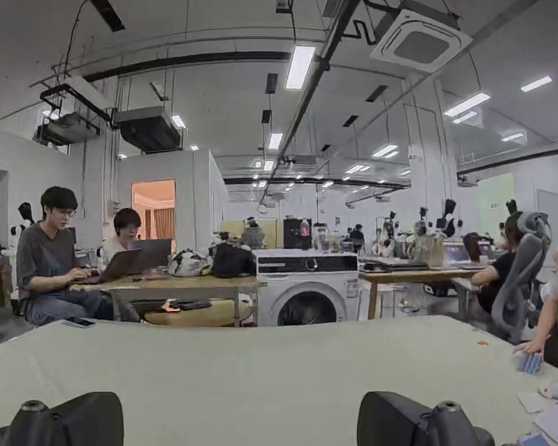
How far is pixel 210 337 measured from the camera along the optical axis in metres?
0.96

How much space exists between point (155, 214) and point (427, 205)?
6.63 m

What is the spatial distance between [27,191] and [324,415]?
18.662ft

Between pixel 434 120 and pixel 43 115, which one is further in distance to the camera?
pixel 434 120

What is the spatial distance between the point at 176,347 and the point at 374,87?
26.990ft

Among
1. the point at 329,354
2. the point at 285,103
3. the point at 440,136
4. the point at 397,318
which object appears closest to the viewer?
the point at 329,354

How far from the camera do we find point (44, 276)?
1112 mm

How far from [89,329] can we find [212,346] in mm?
580

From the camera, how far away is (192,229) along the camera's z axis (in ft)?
19.90

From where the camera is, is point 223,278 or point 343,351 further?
point 223,278

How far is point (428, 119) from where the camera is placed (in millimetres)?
6159

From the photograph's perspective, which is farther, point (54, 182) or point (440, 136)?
point (440, 136)

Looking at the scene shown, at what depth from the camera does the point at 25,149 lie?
11.204ft

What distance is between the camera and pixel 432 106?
6150mm

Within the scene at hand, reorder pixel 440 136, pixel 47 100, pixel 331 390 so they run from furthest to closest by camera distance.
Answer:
1. pixel 440 136
2. pixel 47 100
3. pixel 331 390

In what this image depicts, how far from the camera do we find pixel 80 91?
10.028ft

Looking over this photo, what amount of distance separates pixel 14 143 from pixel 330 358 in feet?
18.78

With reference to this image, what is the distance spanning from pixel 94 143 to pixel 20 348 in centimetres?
609.2

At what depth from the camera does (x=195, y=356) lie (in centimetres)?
76.0

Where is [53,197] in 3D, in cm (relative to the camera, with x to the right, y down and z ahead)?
(-130.0, -21.2, 120.2)

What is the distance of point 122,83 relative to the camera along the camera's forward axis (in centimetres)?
534.9

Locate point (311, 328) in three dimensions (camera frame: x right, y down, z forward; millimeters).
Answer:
(150, 448, 1092)

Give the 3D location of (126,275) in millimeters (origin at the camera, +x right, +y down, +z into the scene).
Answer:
(-896, 289, 1384)
